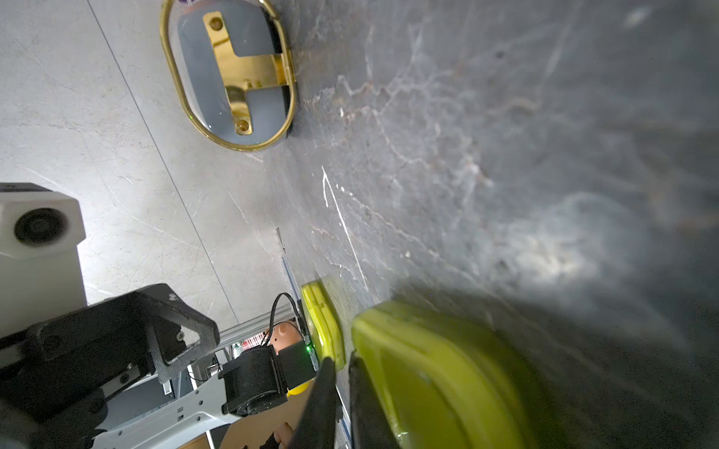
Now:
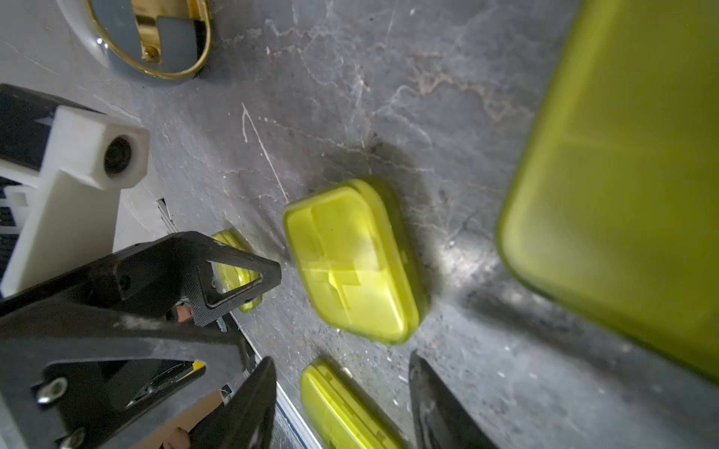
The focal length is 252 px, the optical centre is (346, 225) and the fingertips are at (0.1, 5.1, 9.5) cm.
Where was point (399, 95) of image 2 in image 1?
[573, 210]
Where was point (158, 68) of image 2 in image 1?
[248, 141]
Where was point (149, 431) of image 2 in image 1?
out of view
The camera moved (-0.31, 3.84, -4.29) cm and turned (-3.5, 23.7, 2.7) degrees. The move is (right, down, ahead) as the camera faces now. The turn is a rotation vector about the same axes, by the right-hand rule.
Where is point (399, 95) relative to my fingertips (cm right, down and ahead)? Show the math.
Same point in image 1: (573, 210)
Lens distortion: small, but non-square pixels can throw off triangulation
Depth by eye ≈ 9.2 cm
Right of the camera ≈ 1.9 cm
Down from the camera ≈ -4.4 cm
From the fingertips = (right, down, depth) - fingertips = (1.9, -4.4, 9.2) - (0.1, 5.1, 9.5) = (1.8, -9.5, -0.3) cm
Between the fingers? no
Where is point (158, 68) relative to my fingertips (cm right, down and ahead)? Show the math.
Same point in image 1: (248, 141)
Lens distortion: small
Without the rotation = (248, 141) rotated by (3.5, -23.7, -2.7) degrees = (82, 102)
Disparity in x = 82 - 158 = -76 px
Pixels from centre = 82 - 346 = -264 px
Depth = (focal length * move right - pixels from centre * move ahead) / disparity = (252 * (-0.31) - (-264) * (-4.29)) / (-76) = (-78.12 - 1132.56) / (-76) = -1210.68 / (-76) = 15.9 cm
Right of the camera ≈ -11.9 cm
Down from the camera ≈ -9.2 cm
From the fingertips = (right, down, depth) - fingertips = (-11.9, -9.2, 15.9) - (0.1, 5.1, 9.5) = (-12.0, -14.3, 6.4) cm
Between the fingers? no
